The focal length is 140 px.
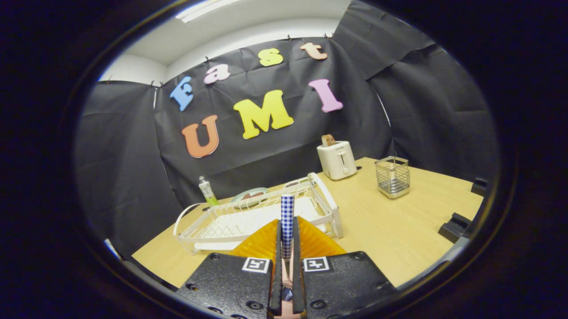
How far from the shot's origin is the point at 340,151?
0.56m

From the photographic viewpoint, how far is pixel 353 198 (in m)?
0.40

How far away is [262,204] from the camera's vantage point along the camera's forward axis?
0.56m

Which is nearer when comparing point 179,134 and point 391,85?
point 391,85

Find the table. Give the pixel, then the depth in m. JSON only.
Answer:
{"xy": [390, 230], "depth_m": 0.192}

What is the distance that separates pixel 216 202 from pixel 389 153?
122.0 centimetres

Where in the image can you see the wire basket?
[392,177]

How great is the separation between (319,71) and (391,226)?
1125 mm

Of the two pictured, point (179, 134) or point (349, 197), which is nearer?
point (349, 197)

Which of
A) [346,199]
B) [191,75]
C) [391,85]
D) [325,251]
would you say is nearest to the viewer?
[325,251]

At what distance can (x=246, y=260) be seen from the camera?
62 mm

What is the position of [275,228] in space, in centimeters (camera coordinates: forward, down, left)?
(11.7, 6.9, 1.2)

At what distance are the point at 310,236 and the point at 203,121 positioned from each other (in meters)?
1.06

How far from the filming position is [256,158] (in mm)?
904

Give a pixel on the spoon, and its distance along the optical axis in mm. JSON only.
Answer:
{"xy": [287, 217], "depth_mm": 125}

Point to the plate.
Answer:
(250, 192)

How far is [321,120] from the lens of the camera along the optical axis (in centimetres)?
88.1

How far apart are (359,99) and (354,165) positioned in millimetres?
665

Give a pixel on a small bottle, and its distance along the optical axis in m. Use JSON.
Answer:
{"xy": [207, 190], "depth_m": 0.641}

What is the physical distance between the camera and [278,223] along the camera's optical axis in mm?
125

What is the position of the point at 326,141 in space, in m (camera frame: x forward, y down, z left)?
(0.674, -0.122, -0.187)

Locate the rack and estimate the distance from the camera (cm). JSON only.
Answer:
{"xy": [262, 217], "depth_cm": 41.7}

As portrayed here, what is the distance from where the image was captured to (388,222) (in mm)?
222
